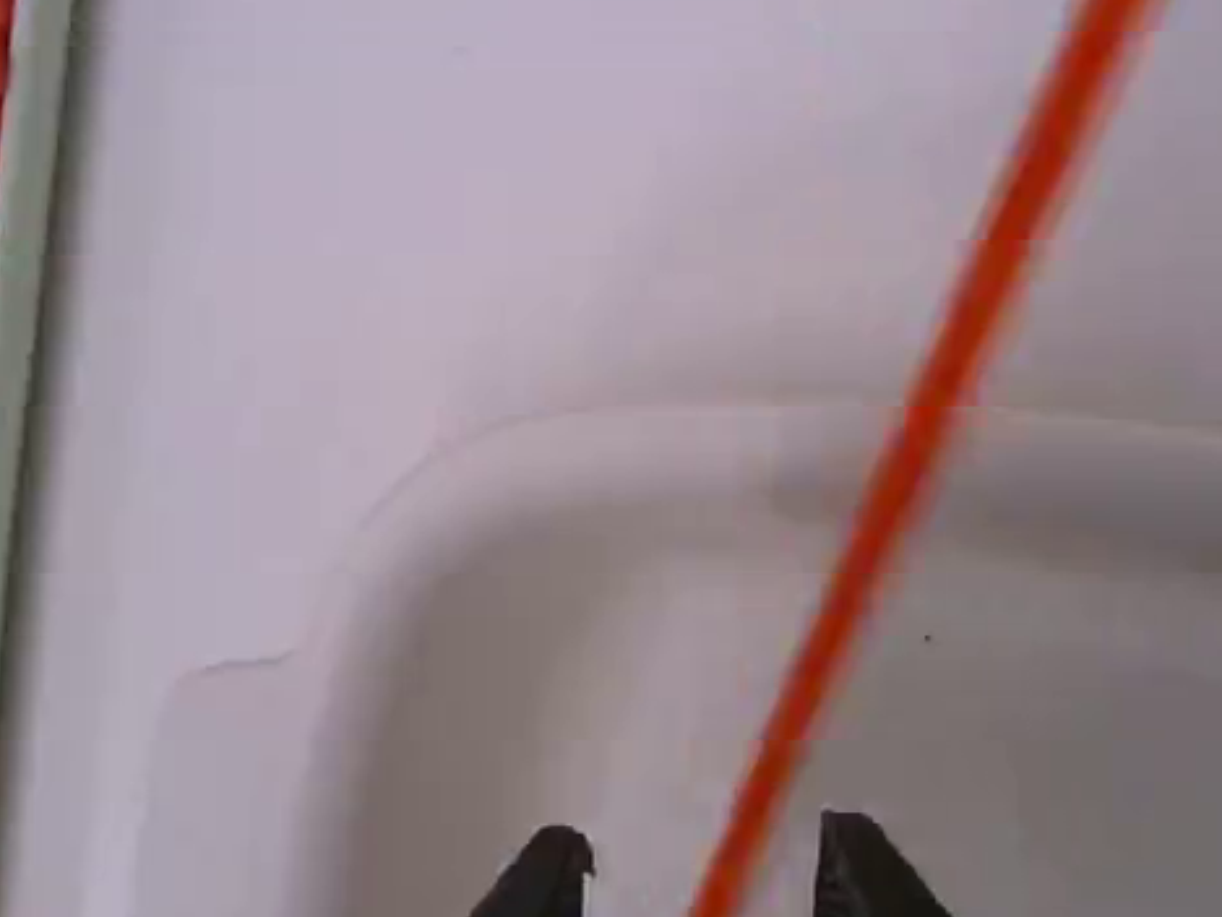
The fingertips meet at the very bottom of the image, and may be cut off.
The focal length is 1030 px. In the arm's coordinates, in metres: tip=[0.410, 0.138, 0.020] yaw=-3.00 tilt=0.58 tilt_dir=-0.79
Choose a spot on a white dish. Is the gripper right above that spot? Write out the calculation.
White dish: pixel (1184, 712)
Where the gripper would land: (843, 747)
Gap right in the picture ≈ 0.045 m
Gap up in the picture ≈ 0.008 m
Picture right, in the arm's axes = (cos(yaw), sin(yaw)) = (cos(-3.00), sin(-3.00)) = (-0.990, -0.141)
Picture up, in the arm's axes = (-sin(yaw), cos(yaw)) = (0.141, -0.990)
Move = gap right × picture right + gap up × picture up = 0.045 × (-0.990, -0.141) + 0.008 × (0.141, -0.990) = (-0.043, -0.014) m
Goal = tip + move = (0.410, 0.138) + (-0.043, -0.014) = (0.367, 0.124) m
Length of the move = √((-0.043)² + (-0.014)²) = 0.045 m
Lined up (within 0.02 m)? 0.045 ≥ 0.02, so no
